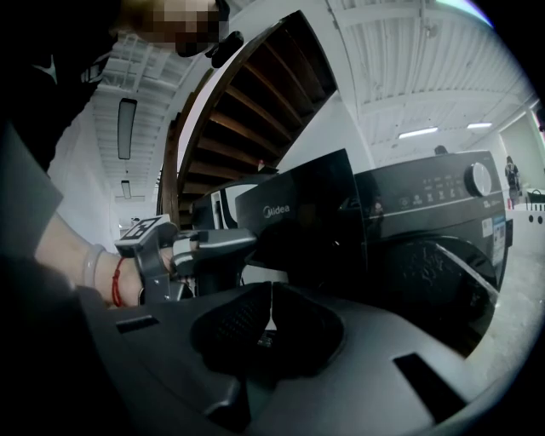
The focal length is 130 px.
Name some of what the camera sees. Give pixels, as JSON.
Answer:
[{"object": "door", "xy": [434, 273]}]

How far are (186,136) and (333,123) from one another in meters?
1.913

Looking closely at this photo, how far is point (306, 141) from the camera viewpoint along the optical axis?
166.5 centimetres

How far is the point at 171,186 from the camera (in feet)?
3.821

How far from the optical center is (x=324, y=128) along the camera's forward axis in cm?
151.6

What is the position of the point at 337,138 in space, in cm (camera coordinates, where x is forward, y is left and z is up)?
(146.5, -85.6, 109.2)

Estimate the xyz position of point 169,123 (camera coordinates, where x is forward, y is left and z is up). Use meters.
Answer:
(1.182, 1.401, 1.270)

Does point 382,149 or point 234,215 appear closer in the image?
point 234,215

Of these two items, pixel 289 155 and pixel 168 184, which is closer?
pixel 168 184

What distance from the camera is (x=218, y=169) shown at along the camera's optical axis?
4.684 feet

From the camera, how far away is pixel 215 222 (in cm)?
65.9

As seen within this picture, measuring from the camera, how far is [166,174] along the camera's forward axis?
1.133 meters

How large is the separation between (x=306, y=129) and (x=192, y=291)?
7.016ft

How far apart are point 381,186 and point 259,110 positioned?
146.1cm

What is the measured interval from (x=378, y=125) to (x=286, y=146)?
98.00 inches

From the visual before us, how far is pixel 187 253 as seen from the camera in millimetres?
123

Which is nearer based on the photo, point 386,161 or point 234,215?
point 234,215

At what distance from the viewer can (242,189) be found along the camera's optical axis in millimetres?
610
